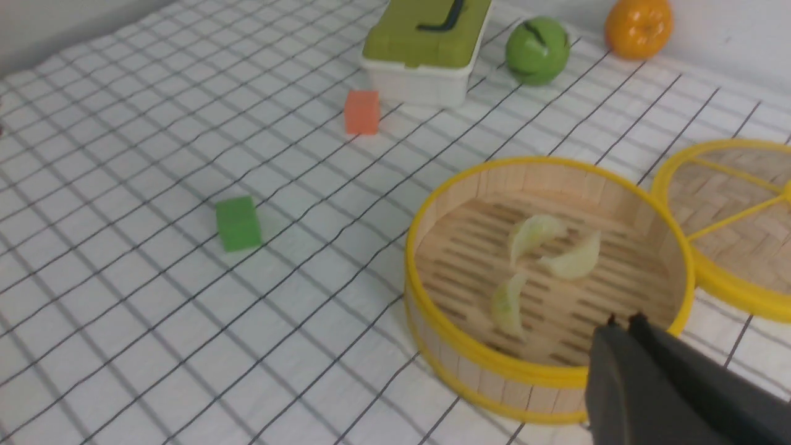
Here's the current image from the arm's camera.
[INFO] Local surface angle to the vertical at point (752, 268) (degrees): 75
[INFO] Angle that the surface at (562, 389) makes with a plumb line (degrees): 1
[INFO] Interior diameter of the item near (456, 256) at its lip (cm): 21.4
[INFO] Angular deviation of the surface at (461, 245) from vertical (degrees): 89
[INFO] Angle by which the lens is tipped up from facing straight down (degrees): 44
